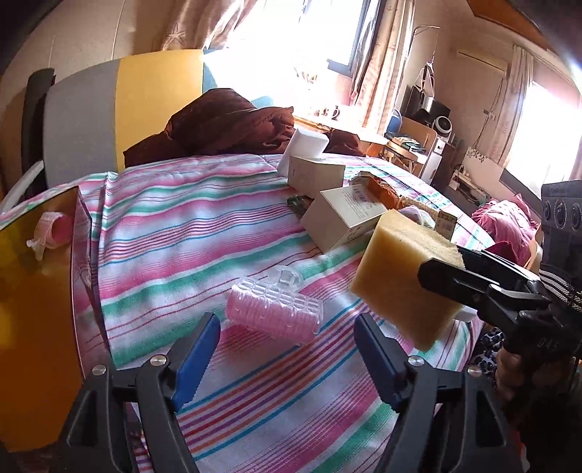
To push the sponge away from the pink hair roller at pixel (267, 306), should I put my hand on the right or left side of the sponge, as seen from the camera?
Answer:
left
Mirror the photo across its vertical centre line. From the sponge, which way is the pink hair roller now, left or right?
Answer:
right
